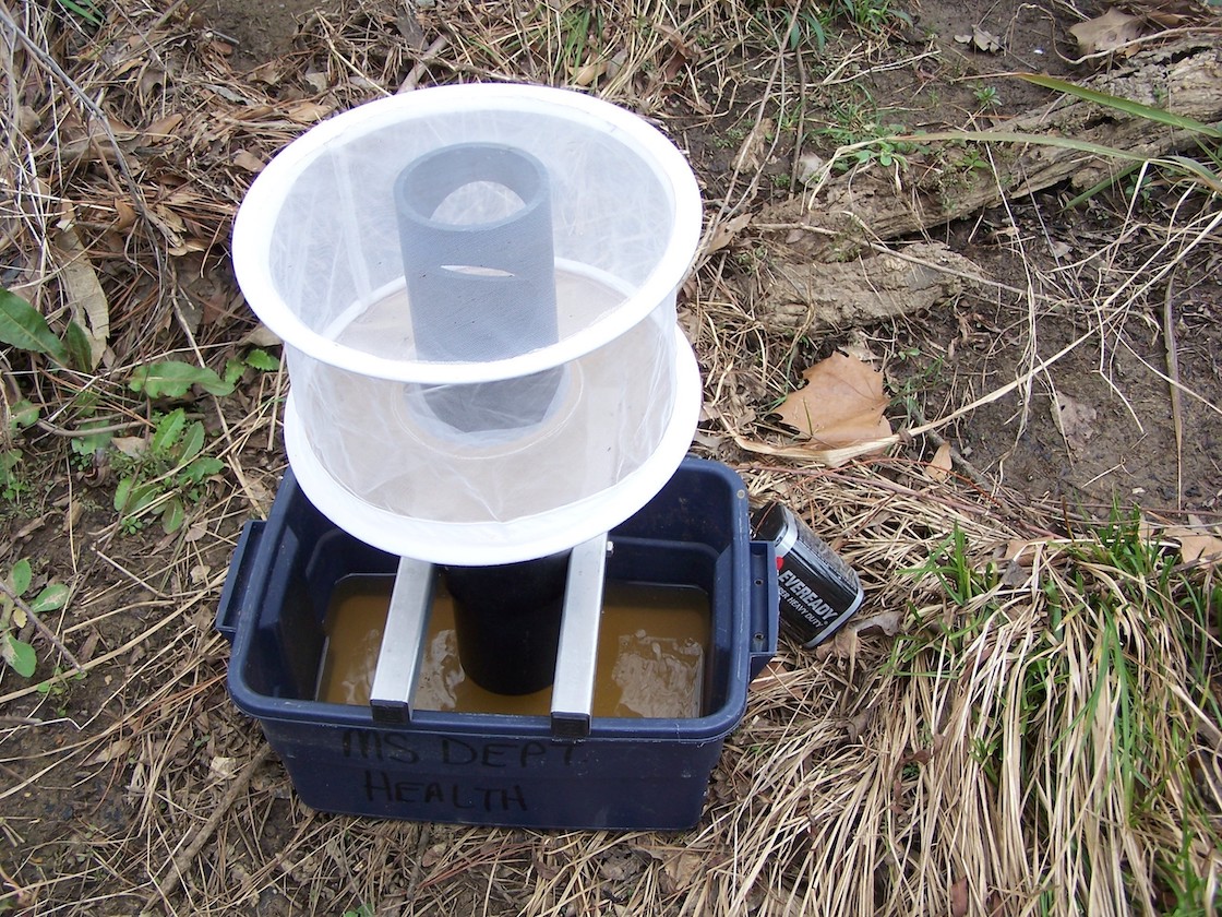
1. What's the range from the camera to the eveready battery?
It's about 1077 millimeters away.
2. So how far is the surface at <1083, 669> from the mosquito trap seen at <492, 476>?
It comes to 455 millimeters.
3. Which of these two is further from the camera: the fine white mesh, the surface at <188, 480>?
The surface at <188, 480>, it's more distant.
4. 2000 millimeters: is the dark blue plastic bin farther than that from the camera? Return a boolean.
False
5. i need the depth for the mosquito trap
837 millimeters, roughly.
